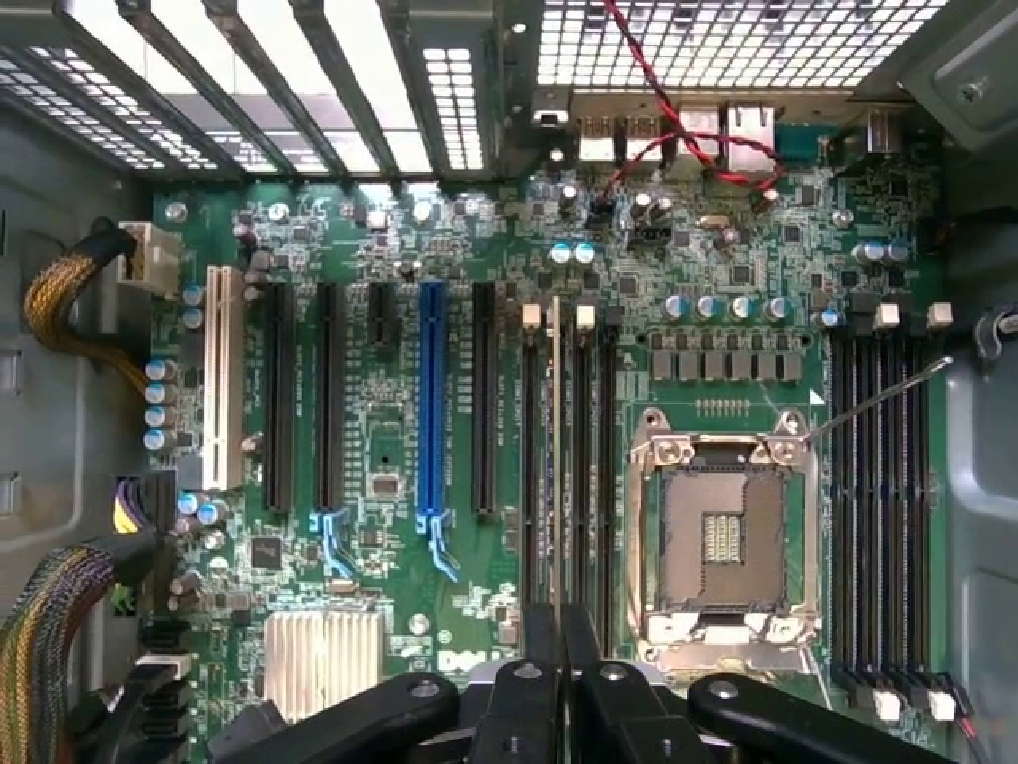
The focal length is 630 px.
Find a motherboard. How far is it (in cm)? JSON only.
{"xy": [442, 409], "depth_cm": 24.8}
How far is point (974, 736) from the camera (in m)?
0.235
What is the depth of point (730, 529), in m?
0.249
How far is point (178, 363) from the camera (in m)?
0.250
